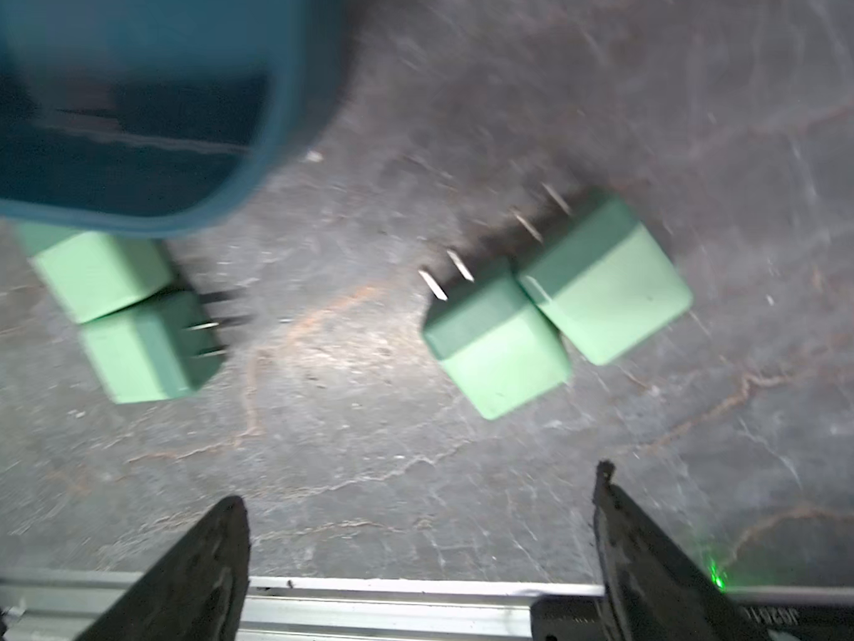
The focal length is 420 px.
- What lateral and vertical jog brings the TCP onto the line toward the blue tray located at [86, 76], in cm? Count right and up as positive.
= (-14.2, 8.5)
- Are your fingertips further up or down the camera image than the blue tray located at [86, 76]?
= down
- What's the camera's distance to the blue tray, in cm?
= 17.8
